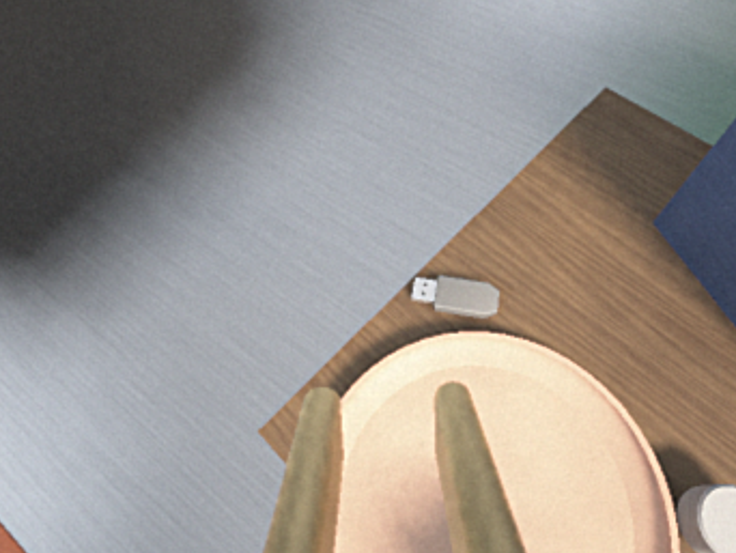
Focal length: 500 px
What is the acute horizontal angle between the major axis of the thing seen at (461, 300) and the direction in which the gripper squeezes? 14°
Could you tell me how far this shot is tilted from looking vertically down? 25°
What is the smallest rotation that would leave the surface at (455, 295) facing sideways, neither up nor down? 89°
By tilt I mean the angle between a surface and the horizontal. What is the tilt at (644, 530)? 21°
